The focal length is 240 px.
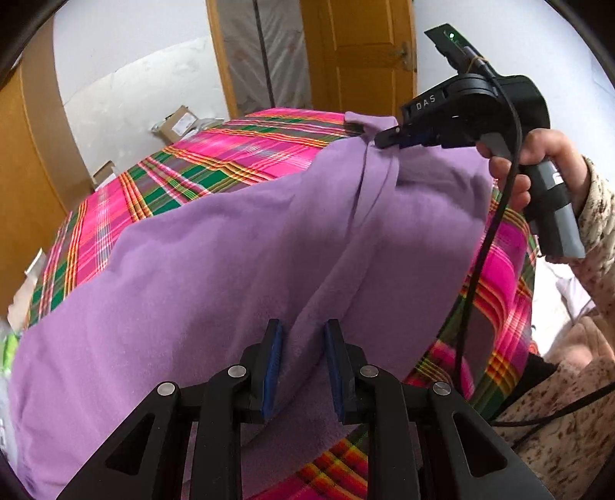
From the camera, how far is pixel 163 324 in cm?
12.8

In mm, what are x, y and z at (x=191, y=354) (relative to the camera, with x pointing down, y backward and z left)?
(51, -118, 66)

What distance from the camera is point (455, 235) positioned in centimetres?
16.6

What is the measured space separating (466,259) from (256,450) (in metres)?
0.182

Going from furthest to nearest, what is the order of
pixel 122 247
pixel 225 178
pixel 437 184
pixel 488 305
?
pixel 225 178 → pixel 437 184 → pixel 122 247 → pixel 488 305

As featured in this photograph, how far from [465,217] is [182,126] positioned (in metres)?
1.355

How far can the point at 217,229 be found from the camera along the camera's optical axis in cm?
17.7

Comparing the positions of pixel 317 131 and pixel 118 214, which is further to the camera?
pixel 317 131

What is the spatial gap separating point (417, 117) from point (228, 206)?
17.2 centimetres

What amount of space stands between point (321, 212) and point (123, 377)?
0.591 ft

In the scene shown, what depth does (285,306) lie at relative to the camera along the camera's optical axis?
13.5 cm

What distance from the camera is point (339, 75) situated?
52.08 inches

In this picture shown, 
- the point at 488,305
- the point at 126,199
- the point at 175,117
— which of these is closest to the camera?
the point at 488,305

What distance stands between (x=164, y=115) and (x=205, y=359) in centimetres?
149.6

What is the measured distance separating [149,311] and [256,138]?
390 millimetres

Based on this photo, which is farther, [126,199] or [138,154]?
[138,154]

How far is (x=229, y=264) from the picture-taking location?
0.158 meters

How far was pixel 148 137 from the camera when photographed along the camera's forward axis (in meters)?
1.021

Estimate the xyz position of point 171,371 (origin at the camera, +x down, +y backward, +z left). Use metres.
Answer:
(0.061, -0.109, 0.077)

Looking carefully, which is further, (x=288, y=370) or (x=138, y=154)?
(x=138, y=154)

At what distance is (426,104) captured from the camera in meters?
0.133

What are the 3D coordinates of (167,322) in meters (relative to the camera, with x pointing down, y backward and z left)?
(0.037, -0.129, 0.088)

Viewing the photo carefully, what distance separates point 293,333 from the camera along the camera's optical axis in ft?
0.400
